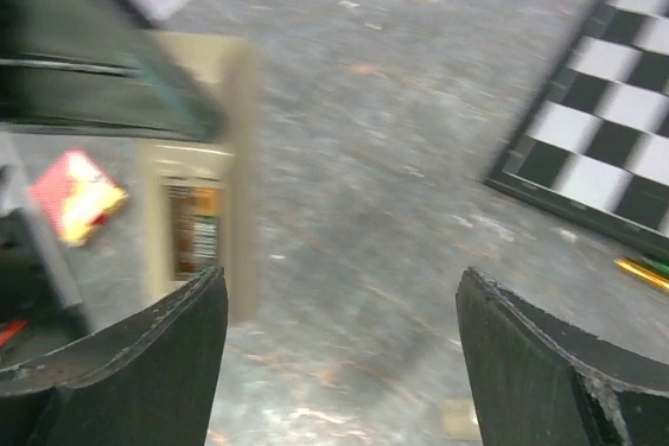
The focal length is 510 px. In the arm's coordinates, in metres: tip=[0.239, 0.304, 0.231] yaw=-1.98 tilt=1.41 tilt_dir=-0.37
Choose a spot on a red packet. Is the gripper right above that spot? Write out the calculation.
Red packet: at (78, 196)
Where the gripper would land: (431, 406)
Error right in the image ≈ -0.313 m
Error up in the image ≈ 0.200 m
Image right, in the arm's axes = (cos(yaw), sin(yaw)) = (cos(-1.98), sin(-1.98)) = (-0.398, -0.917)
Image up, in the arm's axes = (-sin(yaw), cos(yaw)) = (0.917, -0.398)
Move = error right * image right + error up * image up = -0.313 * (-0.398, -0.917) + 0.200 * (0.917, -0.398) = (0.308, 0.207) m
Goal = tip + move = (0.239, 0.304) + (0.308, 0.207) = (0.547, 0.511) m
Distance to move = sqrt(0.308^2 + 0.207^2) = 0.371 m
Lined up (within 0.02 m)? 0.371 >= 0.02, so no
